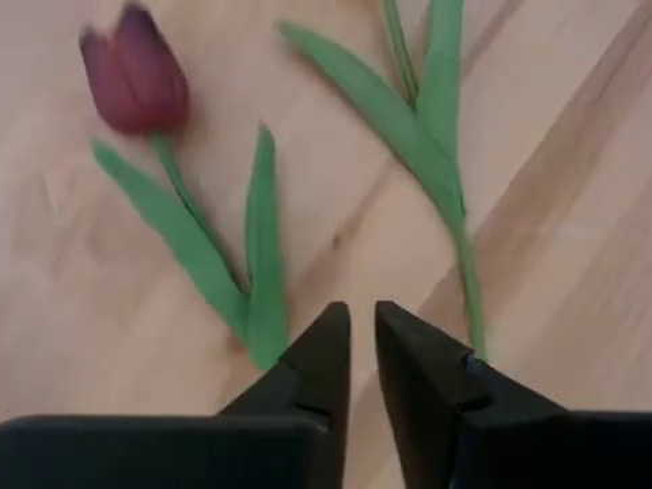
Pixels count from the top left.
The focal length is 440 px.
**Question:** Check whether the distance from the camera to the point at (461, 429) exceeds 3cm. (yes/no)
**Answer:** Yes

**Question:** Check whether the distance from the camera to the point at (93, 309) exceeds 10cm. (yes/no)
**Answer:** Yes

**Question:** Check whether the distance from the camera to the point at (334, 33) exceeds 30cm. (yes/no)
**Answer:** No

